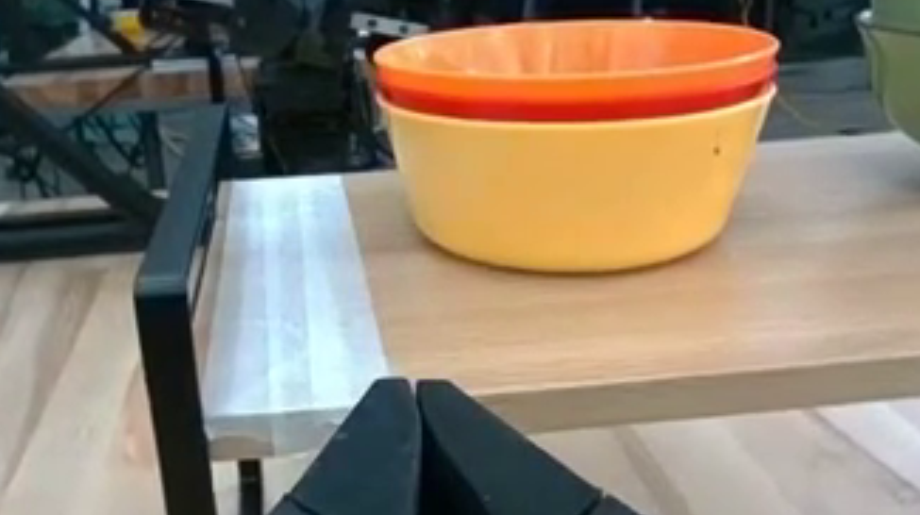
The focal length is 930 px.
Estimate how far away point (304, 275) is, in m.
0.276
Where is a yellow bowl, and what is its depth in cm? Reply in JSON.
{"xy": [559, 196], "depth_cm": 24.9}
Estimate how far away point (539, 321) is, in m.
0.238
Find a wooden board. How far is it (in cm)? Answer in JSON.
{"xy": [887, 287], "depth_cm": 24.4}
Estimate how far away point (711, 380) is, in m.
0.206
